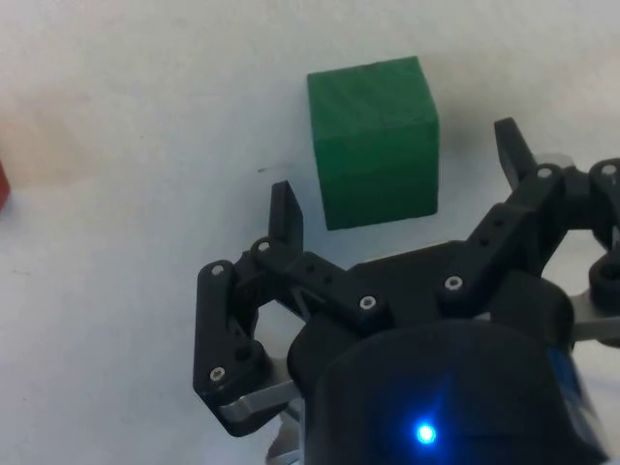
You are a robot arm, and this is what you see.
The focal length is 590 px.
* **camera depth of the green block at (x=374, y=140):** 22.3 centimeters
* **the spot at pixel (x=116, y=184) camera range:** 29.1 centimeters
* **farther object (the spot at pixel (x=54, y=203) | the spot at pixel (x=157, y=370)):** the spot at pixel (x=157, y=370)
* **the spot at pixel (x=486, y=114) depth value:** 27.7 centimeters
